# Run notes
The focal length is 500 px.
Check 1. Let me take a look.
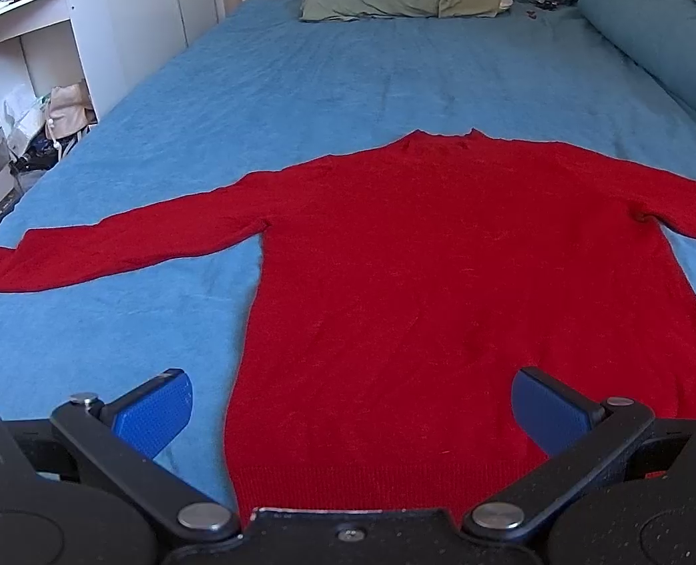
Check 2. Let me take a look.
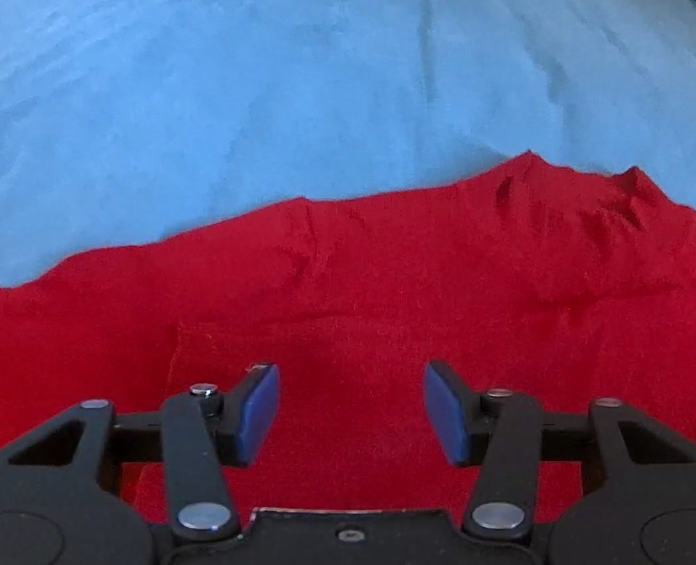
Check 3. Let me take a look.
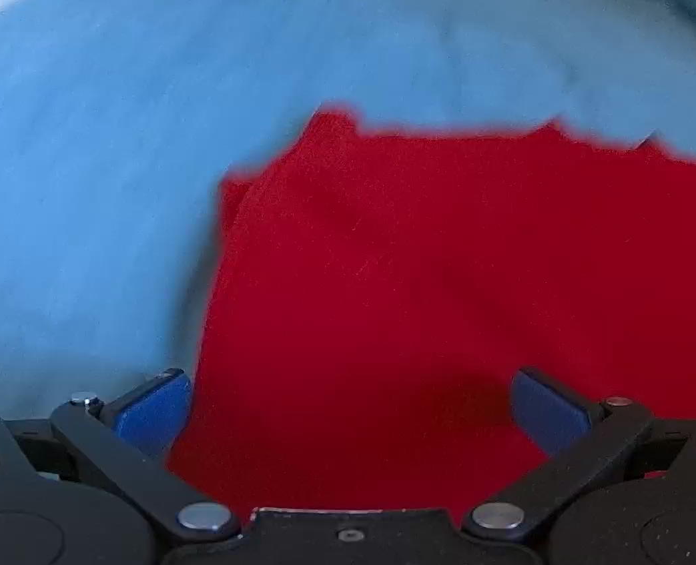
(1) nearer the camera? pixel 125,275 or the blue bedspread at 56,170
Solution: pixel 125,275
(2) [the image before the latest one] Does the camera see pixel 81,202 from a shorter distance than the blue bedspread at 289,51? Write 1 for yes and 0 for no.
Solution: 1
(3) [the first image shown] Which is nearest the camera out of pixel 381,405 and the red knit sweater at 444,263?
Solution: pixel 381,405
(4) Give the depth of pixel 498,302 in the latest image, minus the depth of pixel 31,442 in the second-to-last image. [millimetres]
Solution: 112
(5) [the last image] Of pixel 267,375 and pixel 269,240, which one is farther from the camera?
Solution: pixel 269,240
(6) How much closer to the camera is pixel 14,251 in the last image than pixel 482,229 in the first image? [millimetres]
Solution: 340
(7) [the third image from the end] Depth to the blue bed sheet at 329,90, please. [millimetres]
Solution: 901
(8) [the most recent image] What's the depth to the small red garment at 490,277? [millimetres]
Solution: 199
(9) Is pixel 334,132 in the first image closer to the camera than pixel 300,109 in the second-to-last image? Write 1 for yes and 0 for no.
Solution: 0
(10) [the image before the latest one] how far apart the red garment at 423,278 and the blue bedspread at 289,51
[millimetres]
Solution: 237
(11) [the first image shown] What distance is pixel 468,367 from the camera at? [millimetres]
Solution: 398
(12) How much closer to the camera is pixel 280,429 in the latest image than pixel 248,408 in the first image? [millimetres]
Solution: 239
